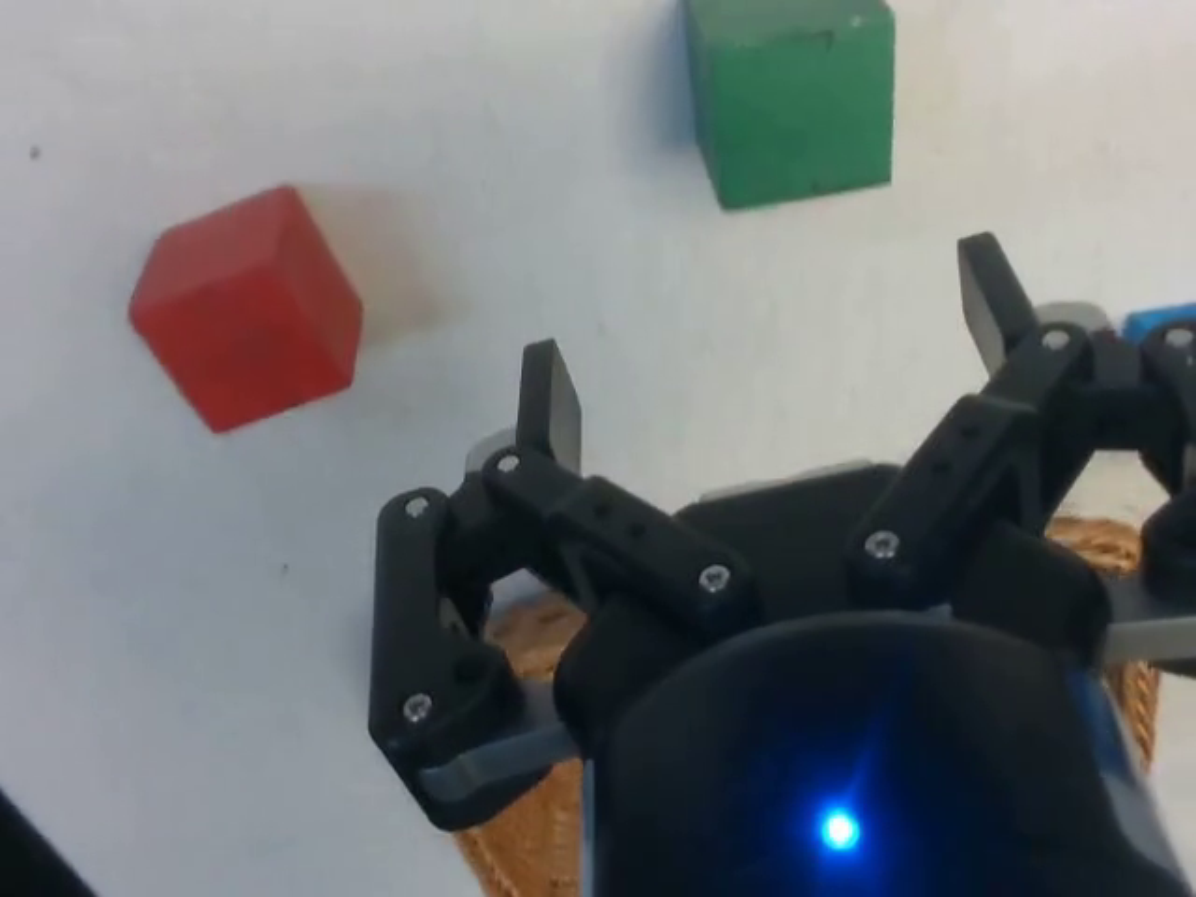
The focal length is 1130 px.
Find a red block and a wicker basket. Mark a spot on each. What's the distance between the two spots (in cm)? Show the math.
Red block: pixel (247, 309), depth ≈ 33.2 cm
Wicker basket: pixel (526, 851), depth ≈ 52.9 cm
Difference in the image plane ≈ 23.4 cm
Depth difference = 52.9 − 33.2 = 19.7 cm
Distance = √(difference in the image plane² + depth difference²) = √(23.4² + 19.7²) = 30.6 cm
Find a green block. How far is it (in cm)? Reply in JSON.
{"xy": [791, 75], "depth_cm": 30.5}
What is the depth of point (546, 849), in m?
0.544
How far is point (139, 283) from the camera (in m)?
0.345
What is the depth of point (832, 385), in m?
0.433
